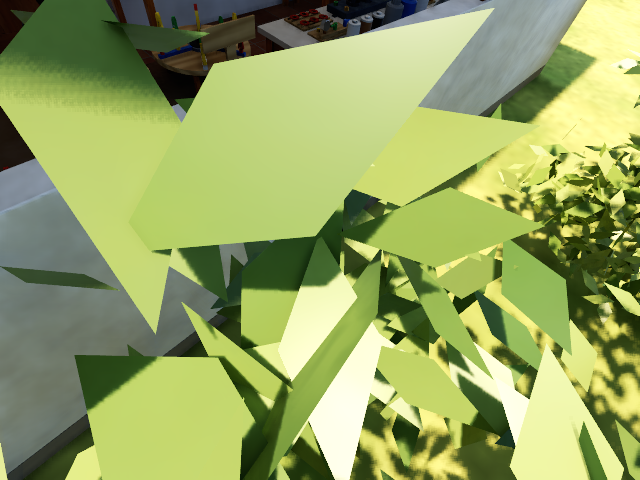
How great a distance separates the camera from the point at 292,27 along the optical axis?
5.668 ft

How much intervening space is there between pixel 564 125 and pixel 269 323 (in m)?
3.855

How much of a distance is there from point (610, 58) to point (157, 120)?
5.836m

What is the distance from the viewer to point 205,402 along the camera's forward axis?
0.215 metres

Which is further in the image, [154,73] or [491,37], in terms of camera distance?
[491,37]

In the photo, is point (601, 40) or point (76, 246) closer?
point (76, 246)

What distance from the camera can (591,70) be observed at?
3.905 metres

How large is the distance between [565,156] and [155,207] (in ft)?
7.226

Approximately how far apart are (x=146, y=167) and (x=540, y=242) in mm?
2595

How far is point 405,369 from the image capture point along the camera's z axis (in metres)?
0.364

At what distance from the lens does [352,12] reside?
6.027 ft

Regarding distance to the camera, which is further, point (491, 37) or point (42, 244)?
point (491, 37)

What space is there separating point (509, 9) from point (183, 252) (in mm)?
2361

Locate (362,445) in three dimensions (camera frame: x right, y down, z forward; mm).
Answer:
(184, 890, 1455)

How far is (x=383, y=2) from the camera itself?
6.465ft

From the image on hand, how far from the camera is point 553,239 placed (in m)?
1.764

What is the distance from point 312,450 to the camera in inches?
10.08

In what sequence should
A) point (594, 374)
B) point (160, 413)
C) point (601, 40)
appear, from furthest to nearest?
point (601, 40), point (594, 374), point (160, 413)

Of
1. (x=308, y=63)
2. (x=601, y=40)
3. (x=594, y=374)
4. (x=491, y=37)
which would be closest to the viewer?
(x=308, y=63)

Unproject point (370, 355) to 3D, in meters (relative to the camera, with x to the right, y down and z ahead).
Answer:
(0.038, 0.086, 0.251)

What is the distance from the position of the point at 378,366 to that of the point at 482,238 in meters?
0.191

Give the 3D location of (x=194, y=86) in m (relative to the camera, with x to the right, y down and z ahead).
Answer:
(-0.511, -0.624, 1.366)

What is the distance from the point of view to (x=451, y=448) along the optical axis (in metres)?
1.484
